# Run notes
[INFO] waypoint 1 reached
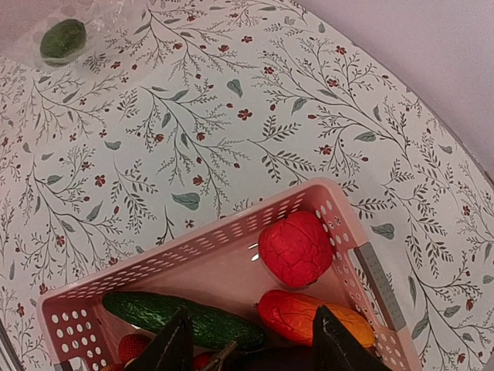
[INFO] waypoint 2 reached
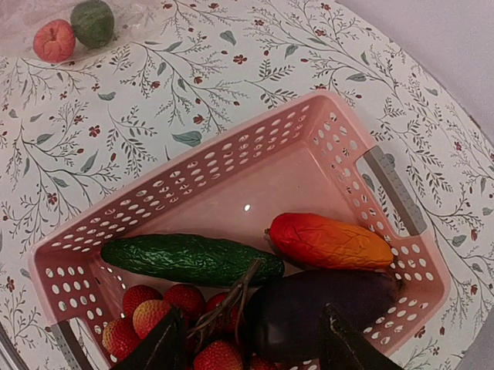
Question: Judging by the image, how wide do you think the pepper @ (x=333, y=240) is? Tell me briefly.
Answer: 42 mm

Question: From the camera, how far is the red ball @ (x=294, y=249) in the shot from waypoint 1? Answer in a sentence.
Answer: It's 206 mm away.

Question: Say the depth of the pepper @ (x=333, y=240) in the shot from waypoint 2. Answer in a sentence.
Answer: I'd say 204 mm.

